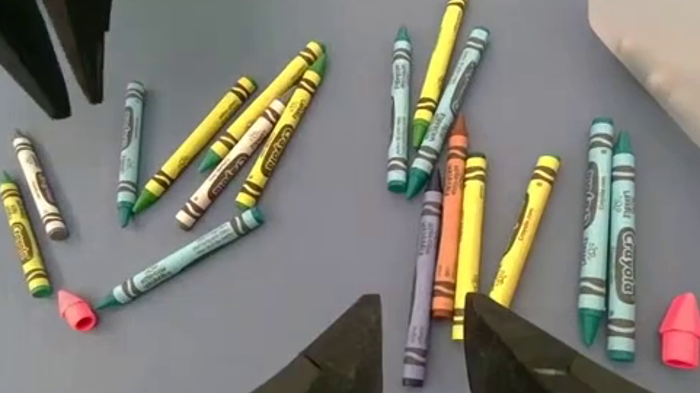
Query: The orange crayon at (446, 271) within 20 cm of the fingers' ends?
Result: yep
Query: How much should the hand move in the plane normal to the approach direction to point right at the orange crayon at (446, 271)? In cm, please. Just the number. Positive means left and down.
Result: (-2, 2)
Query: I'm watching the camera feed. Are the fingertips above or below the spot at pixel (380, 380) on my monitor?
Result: above
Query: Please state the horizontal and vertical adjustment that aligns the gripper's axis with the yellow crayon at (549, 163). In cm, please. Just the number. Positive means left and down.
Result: (-6, -2)
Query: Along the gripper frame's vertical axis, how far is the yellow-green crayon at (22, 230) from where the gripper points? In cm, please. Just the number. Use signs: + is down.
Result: 3
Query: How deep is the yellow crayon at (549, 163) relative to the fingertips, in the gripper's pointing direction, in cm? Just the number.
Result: 9
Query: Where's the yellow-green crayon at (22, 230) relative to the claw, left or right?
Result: left
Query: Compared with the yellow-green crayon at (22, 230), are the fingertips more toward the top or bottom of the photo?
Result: bottom
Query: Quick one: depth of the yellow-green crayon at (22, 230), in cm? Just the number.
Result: 25
